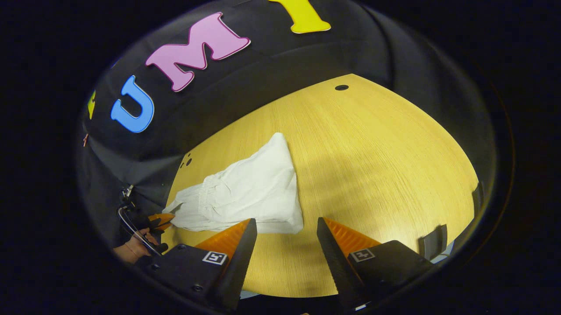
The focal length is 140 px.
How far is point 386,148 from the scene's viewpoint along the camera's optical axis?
0.748ft

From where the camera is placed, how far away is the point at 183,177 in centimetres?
60.5

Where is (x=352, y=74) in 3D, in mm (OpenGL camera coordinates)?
(333, 466, -480)

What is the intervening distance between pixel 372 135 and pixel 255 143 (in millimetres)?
347

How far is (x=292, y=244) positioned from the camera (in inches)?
8.18

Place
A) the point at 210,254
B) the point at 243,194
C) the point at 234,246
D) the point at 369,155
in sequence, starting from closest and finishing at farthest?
the point at 210,254, the point at 234,246, the point at 369,155, the point at 243,194

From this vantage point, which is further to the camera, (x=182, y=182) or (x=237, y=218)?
(x=182, y=182)

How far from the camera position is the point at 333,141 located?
1.001 feet

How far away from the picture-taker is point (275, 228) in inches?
9.17

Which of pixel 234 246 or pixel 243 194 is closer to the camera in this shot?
pixel 234 246

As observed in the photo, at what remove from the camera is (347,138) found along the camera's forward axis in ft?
0.958

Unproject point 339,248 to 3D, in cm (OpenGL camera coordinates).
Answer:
(4.4, -7.5, -8.1)

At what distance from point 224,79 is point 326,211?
22.85 inches

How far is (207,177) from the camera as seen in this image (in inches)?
15.83

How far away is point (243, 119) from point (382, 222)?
668 millimetres

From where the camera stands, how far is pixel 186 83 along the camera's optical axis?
374 mm

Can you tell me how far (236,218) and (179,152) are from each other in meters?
0.717

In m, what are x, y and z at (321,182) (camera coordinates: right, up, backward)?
(0.078, -0.047, -0.260)

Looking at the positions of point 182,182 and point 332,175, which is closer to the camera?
point 332,175

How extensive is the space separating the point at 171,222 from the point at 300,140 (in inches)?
23.13

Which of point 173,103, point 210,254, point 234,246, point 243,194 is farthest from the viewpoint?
point 173,103

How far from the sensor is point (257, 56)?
14.37 inches

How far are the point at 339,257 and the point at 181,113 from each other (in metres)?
0.734
